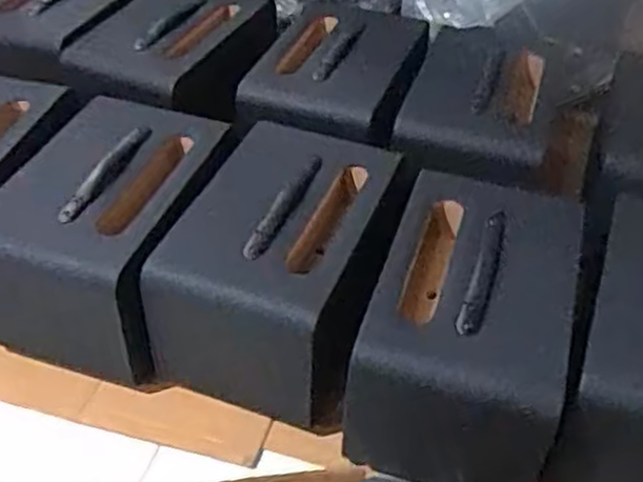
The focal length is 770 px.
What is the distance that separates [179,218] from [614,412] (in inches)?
25.93

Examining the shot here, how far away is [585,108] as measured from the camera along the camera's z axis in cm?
164.5

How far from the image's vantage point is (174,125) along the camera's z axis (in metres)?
1.346

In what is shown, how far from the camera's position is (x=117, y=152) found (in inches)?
49.40

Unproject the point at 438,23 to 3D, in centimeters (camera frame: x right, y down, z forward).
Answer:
(24.3, -45.2, 159.9)

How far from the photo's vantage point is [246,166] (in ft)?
4.050

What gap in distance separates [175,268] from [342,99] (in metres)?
0.548

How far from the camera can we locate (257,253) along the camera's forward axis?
1.092m

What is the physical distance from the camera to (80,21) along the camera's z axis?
1.624 m

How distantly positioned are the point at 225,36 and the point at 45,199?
57.0 centimetres

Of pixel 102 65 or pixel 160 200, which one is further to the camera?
pixel 102 65

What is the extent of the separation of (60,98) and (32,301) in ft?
1.224

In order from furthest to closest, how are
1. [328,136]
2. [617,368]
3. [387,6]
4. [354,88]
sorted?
[387,6] > [354,88] > [328,136] > [617,368]

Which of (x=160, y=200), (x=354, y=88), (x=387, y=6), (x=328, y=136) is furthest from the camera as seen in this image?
(x=387, y=6)

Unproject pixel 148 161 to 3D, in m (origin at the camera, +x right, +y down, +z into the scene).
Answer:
(-0.283, -0.130, 1.257)

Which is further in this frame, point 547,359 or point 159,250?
point 159,250

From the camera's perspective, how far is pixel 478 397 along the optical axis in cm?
97.8

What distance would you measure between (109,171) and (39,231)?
155 mm

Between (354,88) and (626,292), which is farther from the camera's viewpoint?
(354,88)

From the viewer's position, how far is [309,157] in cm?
126.7

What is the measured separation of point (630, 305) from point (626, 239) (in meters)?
0.126

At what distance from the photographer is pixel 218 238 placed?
3.657ft

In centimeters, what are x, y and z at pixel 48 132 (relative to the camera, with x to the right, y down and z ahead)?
(-46.3, -18.5, 130.3)
